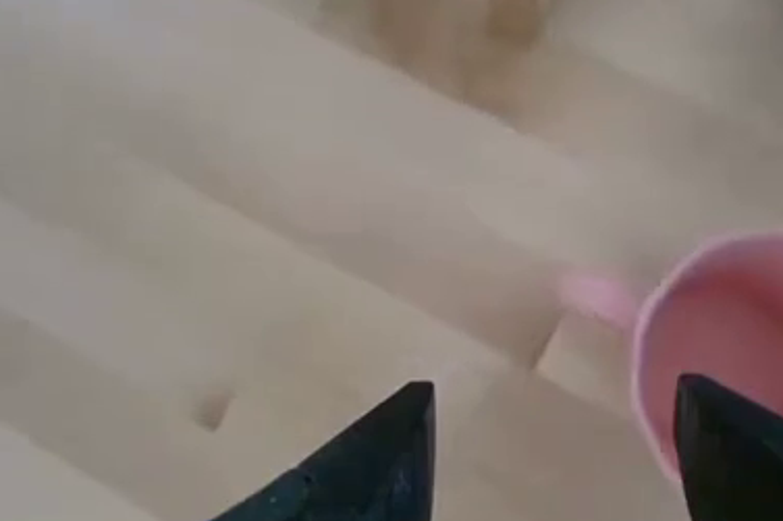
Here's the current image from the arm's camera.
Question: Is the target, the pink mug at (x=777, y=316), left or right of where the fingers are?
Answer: right

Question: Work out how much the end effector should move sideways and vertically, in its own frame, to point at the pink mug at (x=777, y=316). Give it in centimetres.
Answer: 10.5 cm to the right, then 5.0 cm down

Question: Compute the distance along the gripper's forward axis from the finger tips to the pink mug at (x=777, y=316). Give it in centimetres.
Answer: 15.9 cm

